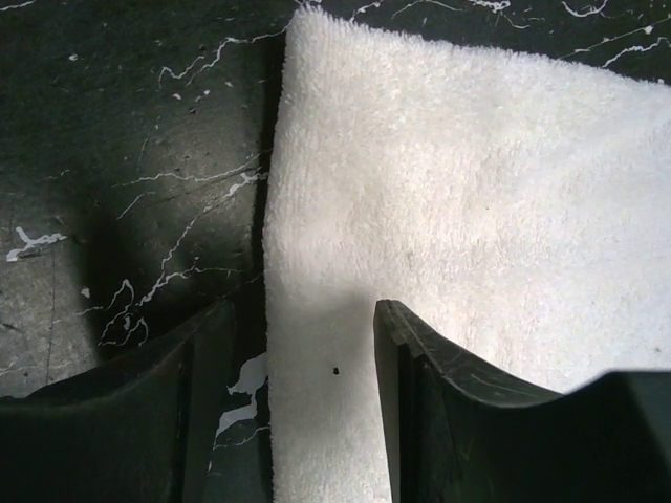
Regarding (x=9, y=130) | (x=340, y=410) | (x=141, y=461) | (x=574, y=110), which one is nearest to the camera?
(x=141, y=461)

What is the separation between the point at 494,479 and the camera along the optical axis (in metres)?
0.056

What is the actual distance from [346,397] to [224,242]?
0.066 m

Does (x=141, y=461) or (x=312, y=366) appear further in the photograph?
(x=312, y=366)

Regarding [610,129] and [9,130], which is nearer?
[9,130]

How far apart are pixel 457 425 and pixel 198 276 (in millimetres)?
108

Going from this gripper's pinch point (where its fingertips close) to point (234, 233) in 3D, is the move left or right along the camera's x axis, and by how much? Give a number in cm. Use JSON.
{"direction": "left", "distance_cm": 2.3}

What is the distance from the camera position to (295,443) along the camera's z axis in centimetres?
14.9

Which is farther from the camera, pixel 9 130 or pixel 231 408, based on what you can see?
pixel 231 408

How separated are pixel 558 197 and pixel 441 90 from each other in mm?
71

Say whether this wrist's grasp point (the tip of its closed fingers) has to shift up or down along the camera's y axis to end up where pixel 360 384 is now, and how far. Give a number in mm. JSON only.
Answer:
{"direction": "down", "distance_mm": 26}

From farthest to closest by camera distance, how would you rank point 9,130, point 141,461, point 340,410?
1. point 340,410
2. point 9,130
3. point 141,461

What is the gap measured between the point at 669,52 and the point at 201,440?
27.7 cm

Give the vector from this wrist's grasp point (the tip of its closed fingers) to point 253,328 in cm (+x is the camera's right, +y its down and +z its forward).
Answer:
(-1.8, 0.8, 0.8)

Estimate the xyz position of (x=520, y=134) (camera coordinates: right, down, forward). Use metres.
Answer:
(0.068, -0.043, 0.169)

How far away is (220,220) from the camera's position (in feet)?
0.489

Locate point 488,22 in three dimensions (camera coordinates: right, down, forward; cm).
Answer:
(6.2, -9.3, 18.5)

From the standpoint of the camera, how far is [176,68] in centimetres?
13.9

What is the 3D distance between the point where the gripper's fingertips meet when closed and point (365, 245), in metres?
0.030

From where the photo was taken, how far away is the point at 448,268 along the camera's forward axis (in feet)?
0.551

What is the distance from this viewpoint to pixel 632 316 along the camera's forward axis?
0.212 meters

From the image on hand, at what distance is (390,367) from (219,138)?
0.294 ft

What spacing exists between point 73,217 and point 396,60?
10.8 centimetres

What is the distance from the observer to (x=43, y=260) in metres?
0.130

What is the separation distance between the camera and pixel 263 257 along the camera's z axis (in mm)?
146

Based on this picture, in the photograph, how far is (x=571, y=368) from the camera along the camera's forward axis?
0.200 metres

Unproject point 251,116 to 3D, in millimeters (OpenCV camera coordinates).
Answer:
(-28, -44, 150)
